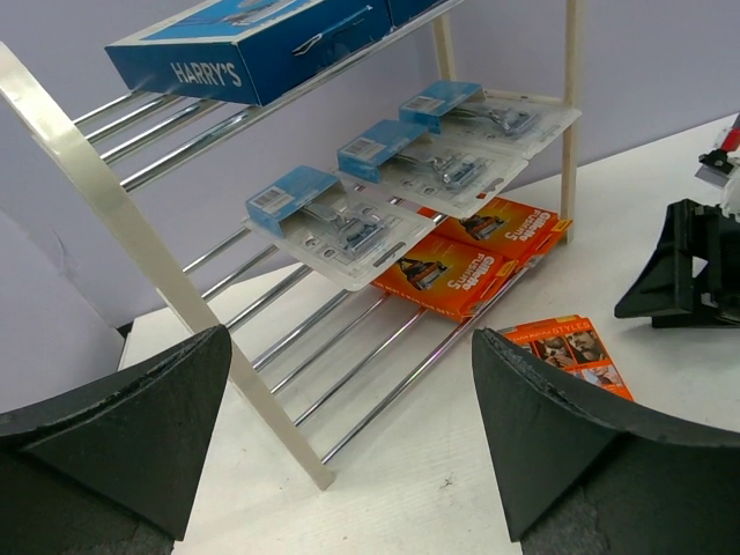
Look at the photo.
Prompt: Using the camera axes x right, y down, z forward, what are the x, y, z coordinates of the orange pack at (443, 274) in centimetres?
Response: (9.2, -1.0, 55.4)

